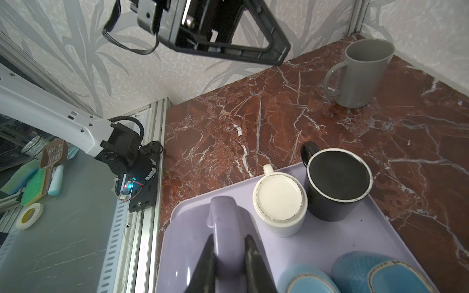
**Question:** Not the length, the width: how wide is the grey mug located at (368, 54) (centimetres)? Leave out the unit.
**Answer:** 8.5

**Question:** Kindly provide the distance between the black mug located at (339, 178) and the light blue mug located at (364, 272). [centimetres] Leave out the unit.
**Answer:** 10.2

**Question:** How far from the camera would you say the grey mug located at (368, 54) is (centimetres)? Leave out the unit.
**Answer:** 36.2

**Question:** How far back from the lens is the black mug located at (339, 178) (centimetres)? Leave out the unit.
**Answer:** 23.2

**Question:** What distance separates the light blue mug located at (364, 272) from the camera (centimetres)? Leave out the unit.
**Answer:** 17.4

